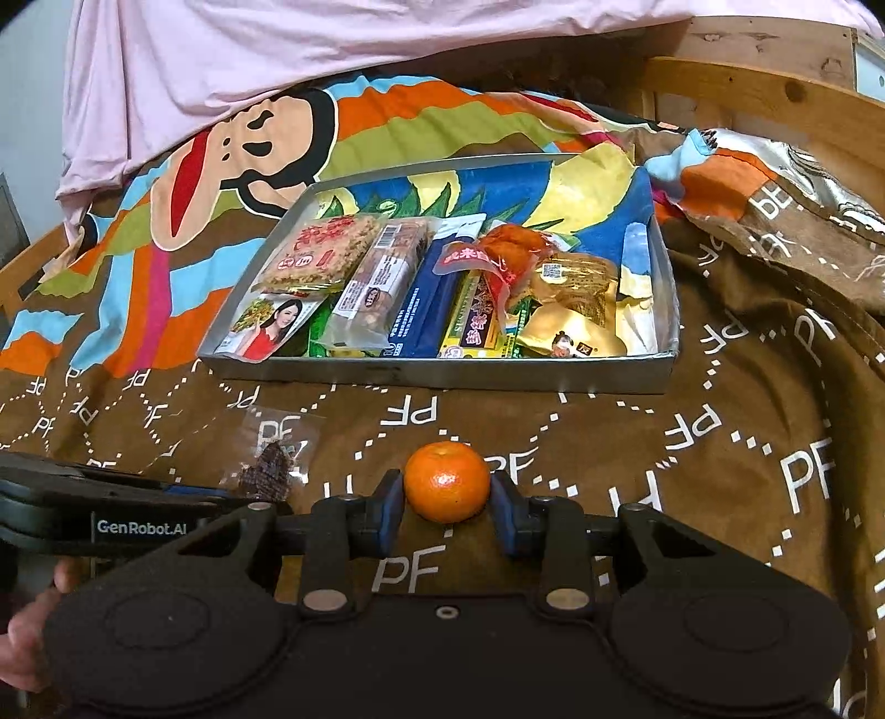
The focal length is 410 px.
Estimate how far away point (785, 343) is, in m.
0.162
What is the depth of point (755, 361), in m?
0.177
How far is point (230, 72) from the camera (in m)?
0.477
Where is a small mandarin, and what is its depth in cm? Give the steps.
Position in the image: (447, 482)
Edge pixels: (446, 441), (446, 524)
Size in the image = 524 - 441 = 83 px
True size ≈ 2.9 cm
Depth = focal length × true size / size in the image = 410 × 2.9 / 83 = 14.3 cm
